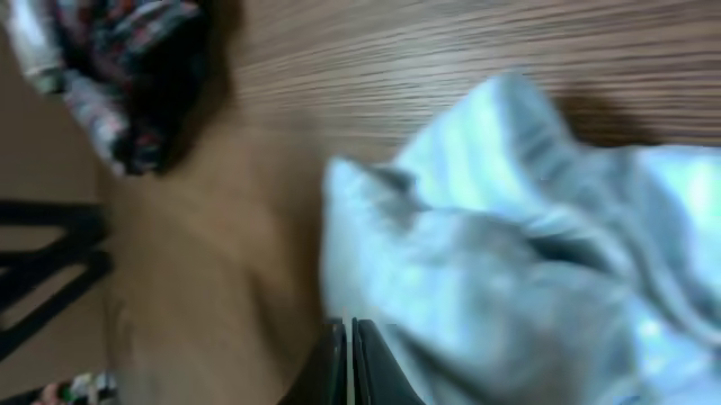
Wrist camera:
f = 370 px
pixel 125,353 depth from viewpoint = 22.6 inches
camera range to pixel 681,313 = 3.1 inches
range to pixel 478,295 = 3.3 inches
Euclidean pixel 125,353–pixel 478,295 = 26.3 inches
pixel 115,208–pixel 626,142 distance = 25.1 inches
